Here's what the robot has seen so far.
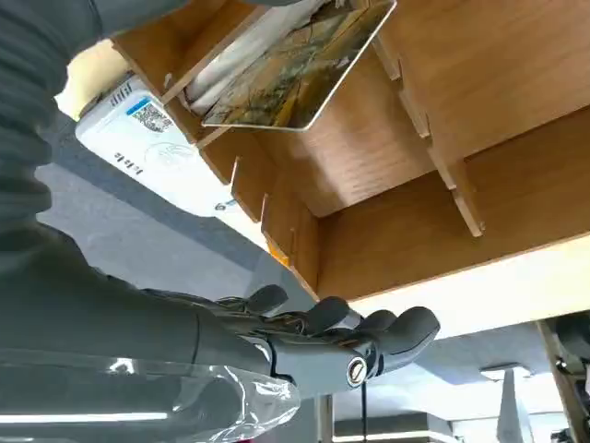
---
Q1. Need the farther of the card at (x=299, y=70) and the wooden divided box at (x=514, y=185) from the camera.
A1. the wooden divided box

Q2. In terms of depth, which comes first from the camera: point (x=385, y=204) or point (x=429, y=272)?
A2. point (x=429, y=272)

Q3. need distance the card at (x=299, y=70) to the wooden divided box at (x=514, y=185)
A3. 0.126 metres

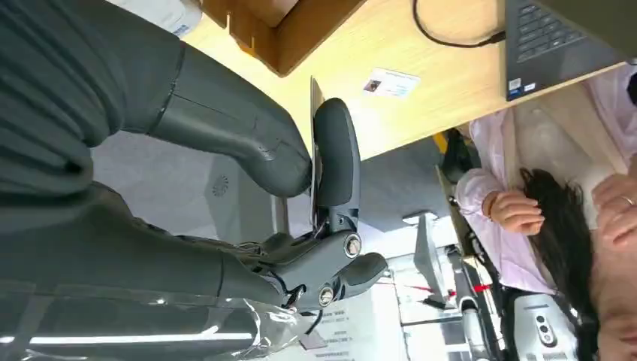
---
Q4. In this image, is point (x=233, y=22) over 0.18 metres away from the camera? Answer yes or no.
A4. yes

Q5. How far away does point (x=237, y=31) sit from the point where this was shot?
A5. 0.310 metres

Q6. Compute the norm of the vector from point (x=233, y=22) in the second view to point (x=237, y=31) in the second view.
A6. 0.010 metres

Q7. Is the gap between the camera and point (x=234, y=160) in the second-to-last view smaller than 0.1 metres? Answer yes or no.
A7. no

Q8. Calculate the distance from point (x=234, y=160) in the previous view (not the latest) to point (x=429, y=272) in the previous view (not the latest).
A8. 0.120 metres

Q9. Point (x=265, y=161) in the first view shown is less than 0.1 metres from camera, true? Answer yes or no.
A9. no

